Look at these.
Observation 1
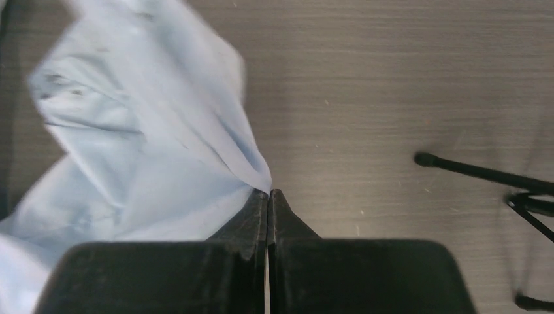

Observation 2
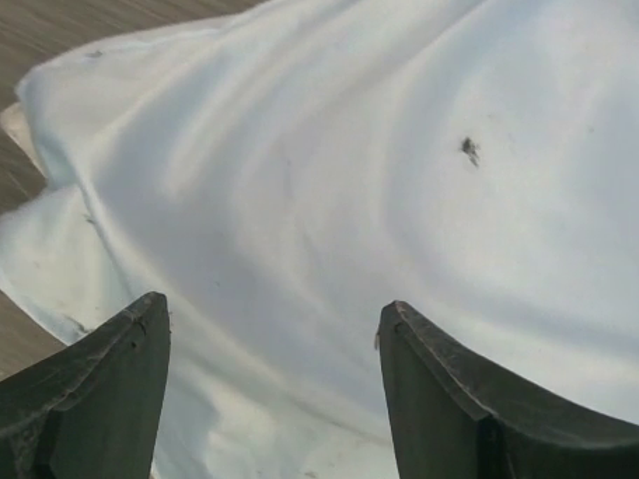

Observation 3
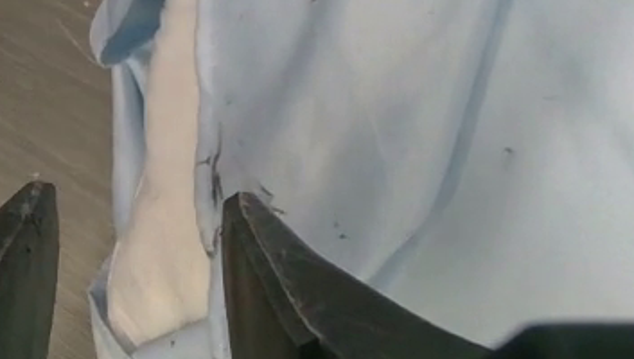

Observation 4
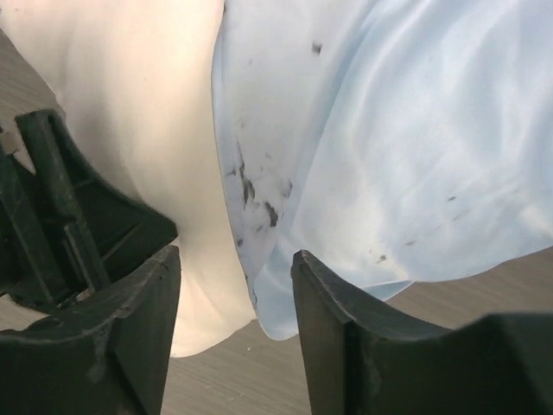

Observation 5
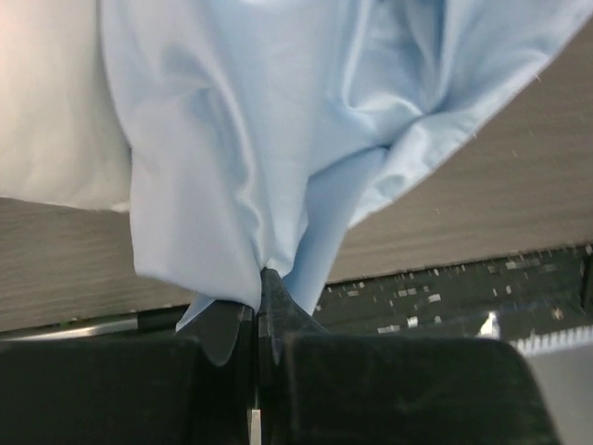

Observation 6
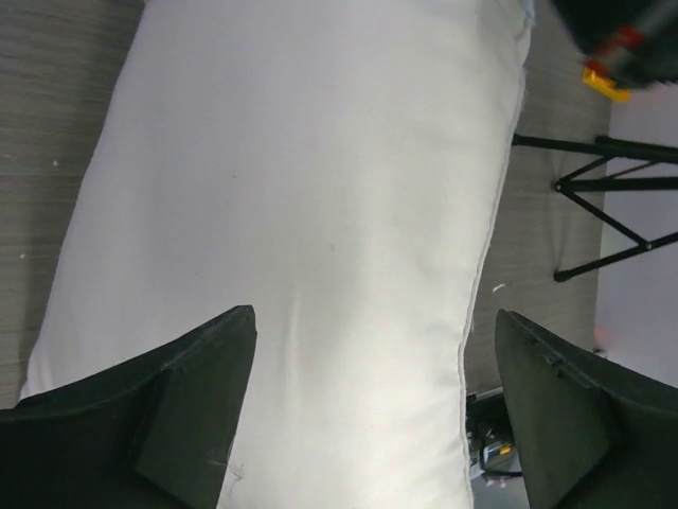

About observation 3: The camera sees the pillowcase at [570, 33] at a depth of 228mm.
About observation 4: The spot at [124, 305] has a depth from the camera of 83mm.
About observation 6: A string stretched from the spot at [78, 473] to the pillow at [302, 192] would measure 148mm.
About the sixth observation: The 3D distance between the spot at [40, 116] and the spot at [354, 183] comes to 284mm.
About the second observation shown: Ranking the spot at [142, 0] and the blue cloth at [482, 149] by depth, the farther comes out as the spot at [142, 0].
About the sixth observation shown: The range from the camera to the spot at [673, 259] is 711mm.
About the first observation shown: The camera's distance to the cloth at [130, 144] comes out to 303mm.
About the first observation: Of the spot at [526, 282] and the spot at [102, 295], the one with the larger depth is the spot at [526, 282].
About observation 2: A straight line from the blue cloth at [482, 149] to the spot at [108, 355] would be 216mm long.
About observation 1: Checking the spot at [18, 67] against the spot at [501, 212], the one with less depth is the spot at [18, 67].
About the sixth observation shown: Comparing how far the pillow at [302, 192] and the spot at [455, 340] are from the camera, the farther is the spot at [455, 340].
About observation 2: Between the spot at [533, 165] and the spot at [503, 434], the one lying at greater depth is the spot at [533, 165].
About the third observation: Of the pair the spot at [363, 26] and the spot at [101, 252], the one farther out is the spot at [101, 252].
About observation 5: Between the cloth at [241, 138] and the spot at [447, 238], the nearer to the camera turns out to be the cloth at [241, 138].
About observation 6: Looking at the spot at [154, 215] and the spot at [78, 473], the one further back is the spot at [154, 215].
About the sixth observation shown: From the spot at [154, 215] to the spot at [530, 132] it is 584mm.
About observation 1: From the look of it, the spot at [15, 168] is 340mm from the camera.
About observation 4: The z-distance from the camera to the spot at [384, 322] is 76mm.
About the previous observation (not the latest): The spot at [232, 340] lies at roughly 77mm from the camera.
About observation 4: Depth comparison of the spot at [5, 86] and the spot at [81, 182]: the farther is the spot at [5, 86].
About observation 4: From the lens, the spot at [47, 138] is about 156mm away.
